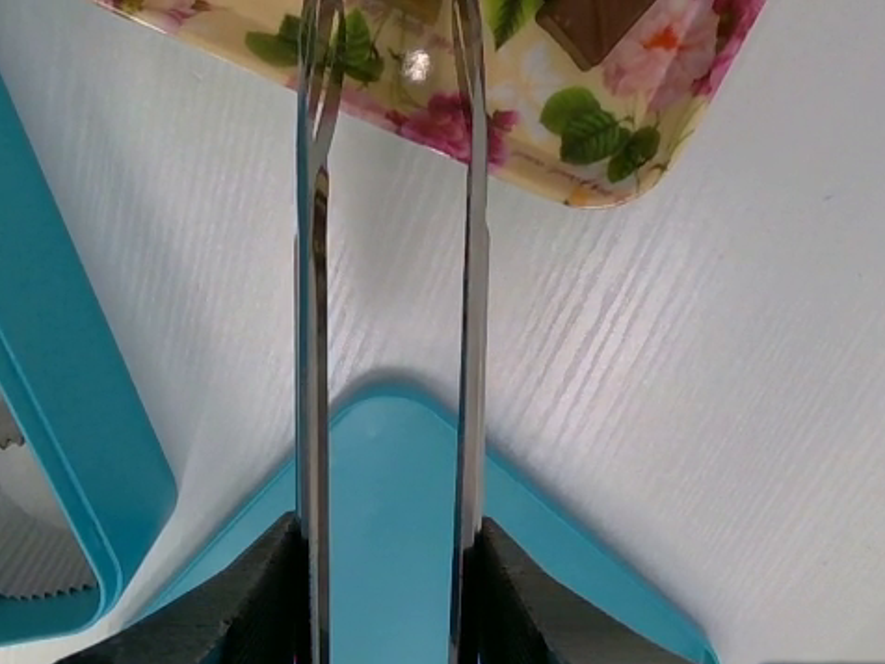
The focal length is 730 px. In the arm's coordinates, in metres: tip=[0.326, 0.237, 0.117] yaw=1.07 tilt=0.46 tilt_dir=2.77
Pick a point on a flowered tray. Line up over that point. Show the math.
Flowered tray: at (577, 136)
Going straight down, the gripper lands at: (411, 375)
Gap right in the image ≈ 0.046 m
Gap up in the image ≈ 0.073 m
Image right, in the arm's axes = (cos(yaw), sin(yaw)) = (cos(1.07), sin(1.07)) = (0.480, 0.877)
Image up, in the arm's axes = (-sin(yaw), cos(yaw)) = (-0.877, 0.480)
Move = gap right × image right + gap up × image up = 0.046 × (0.480, 0.877) + 0.073 × (-0.877, 0.480) = (-0.042, 0.075) m
New position = tip + move = (0.326, 0.237) + (-0.042, 0.075) = (0.284, 0.312) m
Length of the move = √((-0.042)² + 0.075²) = 0.086 m
Lined up already (within 0.02 m)? 0.086 ≥ 0.02, so no
